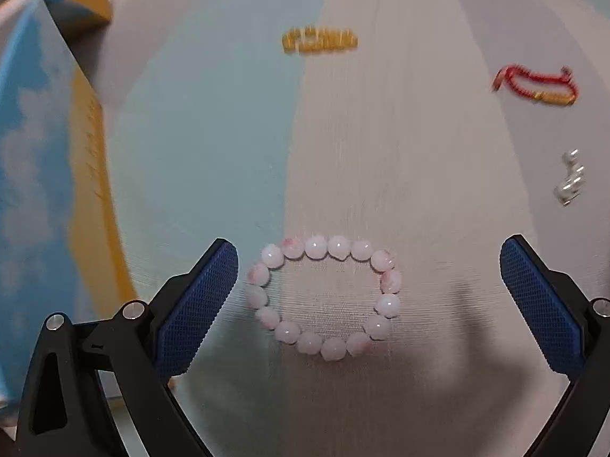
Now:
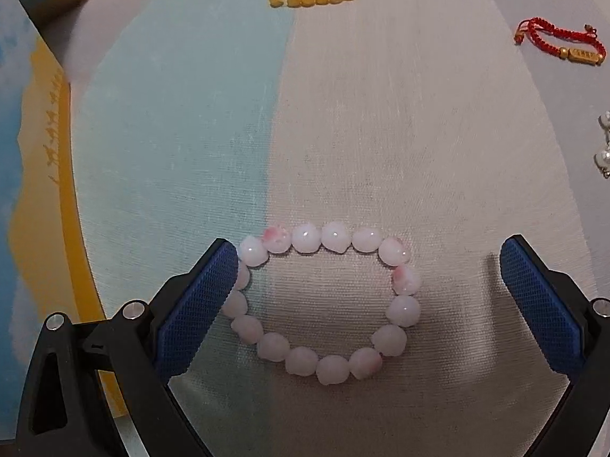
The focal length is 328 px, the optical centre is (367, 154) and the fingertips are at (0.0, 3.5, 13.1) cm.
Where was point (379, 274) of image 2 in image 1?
[371, 277]
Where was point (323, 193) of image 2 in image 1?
[328, 212]
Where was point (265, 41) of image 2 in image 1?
[279, 83]
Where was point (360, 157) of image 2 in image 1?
[359, 184]
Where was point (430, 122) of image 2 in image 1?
[415, 158]
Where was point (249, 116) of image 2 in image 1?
[267, 147]
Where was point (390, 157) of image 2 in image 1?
[382, 185]
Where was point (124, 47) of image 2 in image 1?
[151, 77]
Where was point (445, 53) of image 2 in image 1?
[431, 99]
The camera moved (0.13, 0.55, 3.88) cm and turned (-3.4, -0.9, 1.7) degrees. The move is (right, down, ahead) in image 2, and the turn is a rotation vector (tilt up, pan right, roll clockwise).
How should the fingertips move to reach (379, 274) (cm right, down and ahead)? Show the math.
Same point in image 1: (371, 277)
Lens distortion: too large to triangulate
Depth by eye ≈ 12.0 cm
Right of the camera ≈ 0.5 cm
Down from the camera ≈ 4.6 cm
Offset = (right, down, depth) - fingertips = (0.5, 4.6, 12.0) - (0.0, 3.5, 13.1) = (0.5, 1.1, -1.1) cm
Between the fingers? yes
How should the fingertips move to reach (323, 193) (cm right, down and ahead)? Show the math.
Same point in image 1: (328, 212)
Lens distortion: too large to triangulate
Depth by eye ≈ 13.6 cm
Right of the camera = (x - centre x) * depth / focal length = (323 - 367) * 13.6 / 328 = -1.8 cm
Down from the camera = (y - centre y) * depth / focal length = (193 - 154) * 13.6 / 328 = 1.6 cm
Offset = (right, down, depth) - fingertips = (-1.8, 1.6, 13.6) - (0.0, 3.5, 13.1) = (-1.8, -1.9, 0.5) cm
Between the fingers? maybe
